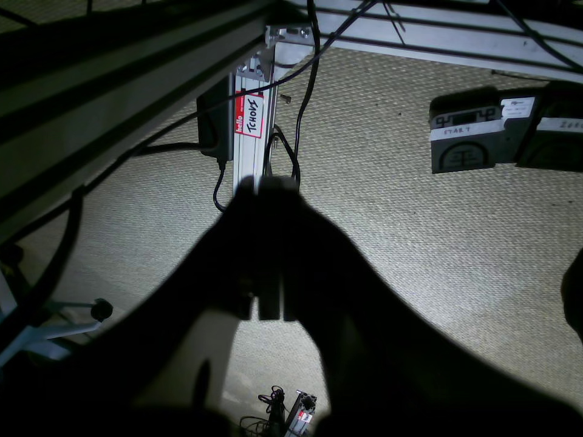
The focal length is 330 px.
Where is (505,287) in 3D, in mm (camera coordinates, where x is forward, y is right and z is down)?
(713, 445, 145)

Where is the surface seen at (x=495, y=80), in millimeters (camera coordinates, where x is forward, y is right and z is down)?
(493, 294, -200)

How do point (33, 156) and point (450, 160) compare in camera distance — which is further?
point (450, 160)

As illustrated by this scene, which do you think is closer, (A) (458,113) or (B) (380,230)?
(A) (458,113)

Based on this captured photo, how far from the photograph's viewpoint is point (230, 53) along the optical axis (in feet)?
1.063

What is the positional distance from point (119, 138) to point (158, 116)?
4.2 cm

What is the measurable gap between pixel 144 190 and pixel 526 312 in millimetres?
916

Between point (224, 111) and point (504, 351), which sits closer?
point (224, 111)

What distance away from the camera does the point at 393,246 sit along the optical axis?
2.335 ft

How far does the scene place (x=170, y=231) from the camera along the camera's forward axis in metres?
0.870

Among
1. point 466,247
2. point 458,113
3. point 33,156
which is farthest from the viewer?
point 466,247

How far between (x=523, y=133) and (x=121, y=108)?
54.3 cm

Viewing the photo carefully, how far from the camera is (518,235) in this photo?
0.637 m

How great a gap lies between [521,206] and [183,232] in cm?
73.9

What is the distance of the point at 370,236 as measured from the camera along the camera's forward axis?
2.331 feet

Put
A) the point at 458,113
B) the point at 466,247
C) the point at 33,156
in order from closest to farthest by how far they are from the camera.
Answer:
the point at 33,156 < the point at 458,113 < the point at 466,247

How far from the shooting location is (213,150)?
630mm

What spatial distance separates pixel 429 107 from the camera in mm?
539

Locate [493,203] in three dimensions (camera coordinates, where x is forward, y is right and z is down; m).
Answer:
(0.612, 0.360, -0.027)

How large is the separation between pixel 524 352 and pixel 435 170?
558mm

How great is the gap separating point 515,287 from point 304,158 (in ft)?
1.683

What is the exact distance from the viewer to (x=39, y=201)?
14.9cm

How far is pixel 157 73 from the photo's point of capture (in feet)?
0.715
